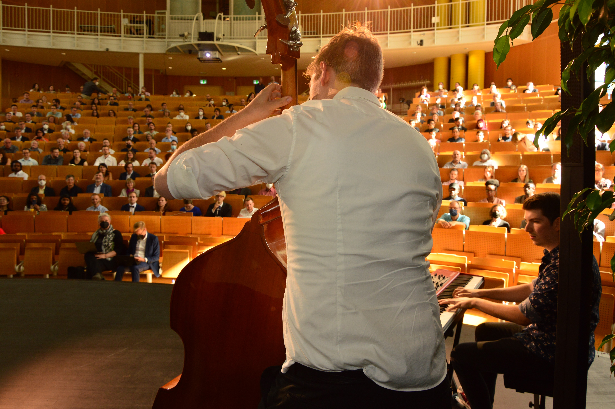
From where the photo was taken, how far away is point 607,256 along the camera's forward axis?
3.77 meters

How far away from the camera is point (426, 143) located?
0.92m

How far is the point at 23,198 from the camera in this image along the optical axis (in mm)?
6641

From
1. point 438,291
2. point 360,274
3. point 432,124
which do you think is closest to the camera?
point 360,274

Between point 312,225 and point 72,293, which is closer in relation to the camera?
point 312,225

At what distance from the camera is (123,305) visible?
119 inches

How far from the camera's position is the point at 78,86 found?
17672 millimetres

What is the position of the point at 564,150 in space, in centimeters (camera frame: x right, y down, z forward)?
(74, -16, 123)

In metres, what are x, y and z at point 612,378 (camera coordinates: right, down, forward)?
(1.56, 0.89, 2.19)

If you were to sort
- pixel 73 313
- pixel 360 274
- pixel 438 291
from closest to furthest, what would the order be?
1. pixel 360 274
2. pixel 438 291
3. pixel 73 313

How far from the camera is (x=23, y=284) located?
3.45 meters

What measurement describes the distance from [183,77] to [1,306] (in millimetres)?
16960

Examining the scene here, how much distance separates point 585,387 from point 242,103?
12.4 metres

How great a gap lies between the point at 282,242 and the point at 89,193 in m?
6.88

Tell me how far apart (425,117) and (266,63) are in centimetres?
738

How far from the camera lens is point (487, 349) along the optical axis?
5.63 feet

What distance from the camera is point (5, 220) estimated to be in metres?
5.72

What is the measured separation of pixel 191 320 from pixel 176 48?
14.9 meters

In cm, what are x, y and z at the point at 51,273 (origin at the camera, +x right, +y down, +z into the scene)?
(-295, 80, 490)

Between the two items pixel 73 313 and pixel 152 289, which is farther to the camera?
pixel 152 289

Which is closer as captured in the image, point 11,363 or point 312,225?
point 312,225

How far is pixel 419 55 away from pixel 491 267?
12.4m
